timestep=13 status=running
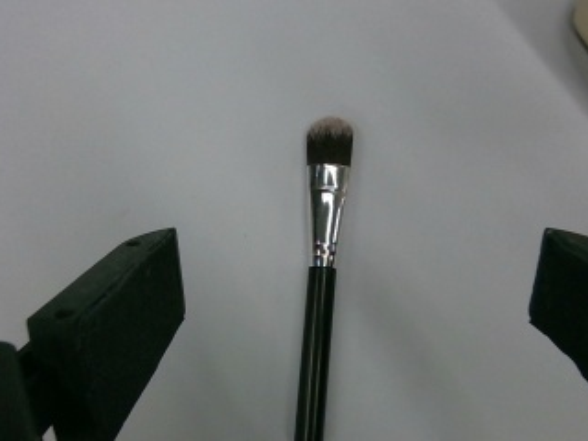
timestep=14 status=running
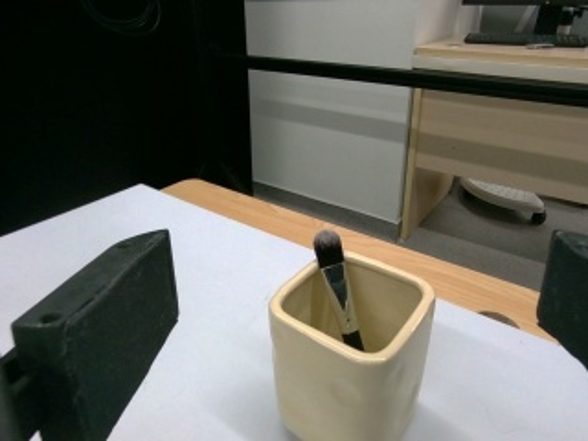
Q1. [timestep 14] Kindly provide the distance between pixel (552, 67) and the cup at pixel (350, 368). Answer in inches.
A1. ~46.8 inches

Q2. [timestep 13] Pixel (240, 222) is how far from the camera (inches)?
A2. ~7.0 inches

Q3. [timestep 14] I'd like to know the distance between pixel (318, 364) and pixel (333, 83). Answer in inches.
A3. ~58.0 inches

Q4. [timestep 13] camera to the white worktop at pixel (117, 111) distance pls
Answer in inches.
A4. ~7.3 inches

